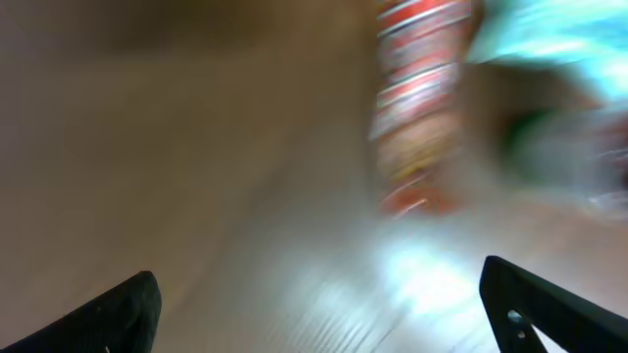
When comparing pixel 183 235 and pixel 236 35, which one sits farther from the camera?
pixel 183 235

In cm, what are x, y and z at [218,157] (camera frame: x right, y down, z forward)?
(-7.0, -1.3, 24.1)

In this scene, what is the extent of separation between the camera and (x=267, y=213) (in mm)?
251

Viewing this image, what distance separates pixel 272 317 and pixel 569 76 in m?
0.308

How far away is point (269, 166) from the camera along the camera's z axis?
245mm

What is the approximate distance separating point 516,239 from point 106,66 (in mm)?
351

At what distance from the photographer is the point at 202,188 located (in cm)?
24.4

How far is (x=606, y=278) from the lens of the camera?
0.282m

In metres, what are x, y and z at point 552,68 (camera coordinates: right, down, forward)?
(0.189, -0.084, 0.246)

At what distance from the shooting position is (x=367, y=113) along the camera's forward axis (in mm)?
243

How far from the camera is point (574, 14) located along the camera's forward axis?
233 millimetres

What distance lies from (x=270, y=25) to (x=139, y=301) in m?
0.202

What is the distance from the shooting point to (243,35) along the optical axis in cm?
22.8

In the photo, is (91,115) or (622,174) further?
(622,174)

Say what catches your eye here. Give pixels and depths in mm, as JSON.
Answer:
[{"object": "red-and-white packet", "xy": [417, 109], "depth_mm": 243}]

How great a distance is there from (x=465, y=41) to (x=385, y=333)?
24.9 cm

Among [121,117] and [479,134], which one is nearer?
[121,117]

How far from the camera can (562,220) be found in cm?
27.0
